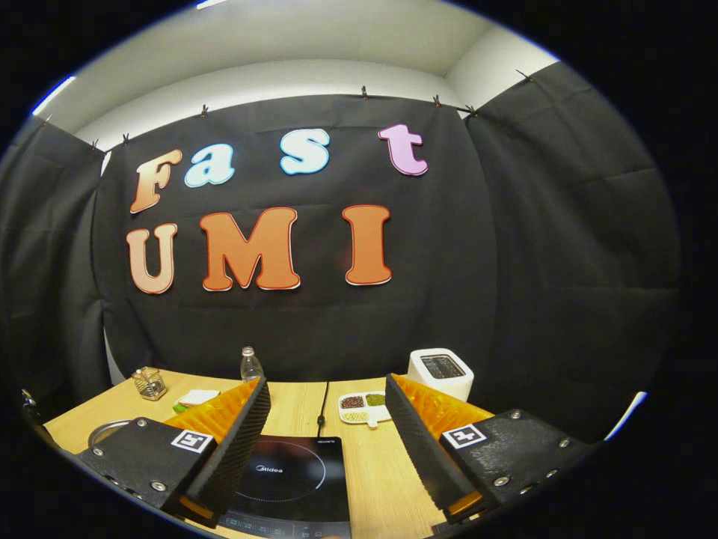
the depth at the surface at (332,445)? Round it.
14 in

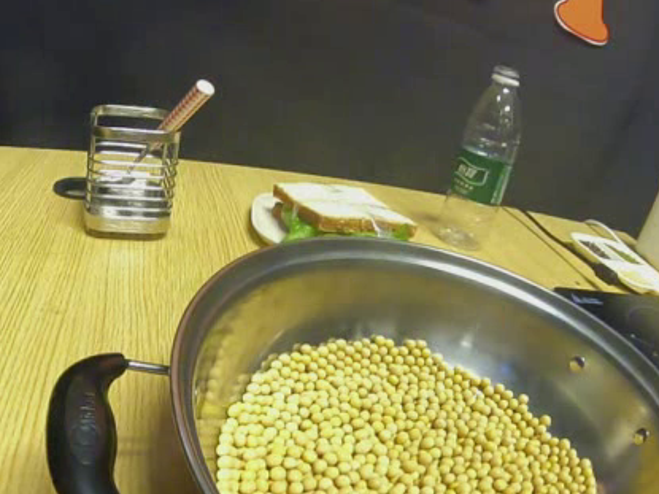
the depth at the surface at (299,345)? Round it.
11 in

